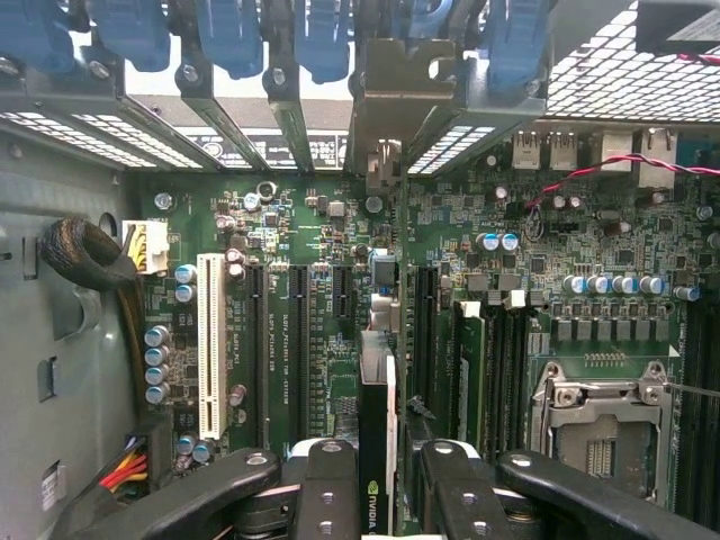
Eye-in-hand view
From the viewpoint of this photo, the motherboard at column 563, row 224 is 22 cm away.
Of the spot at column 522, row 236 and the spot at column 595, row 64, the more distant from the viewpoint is the spot at column 522, row 236.
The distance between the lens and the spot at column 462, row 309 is 21 cm.
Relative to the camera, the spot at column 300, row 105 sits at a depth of 11 cm.
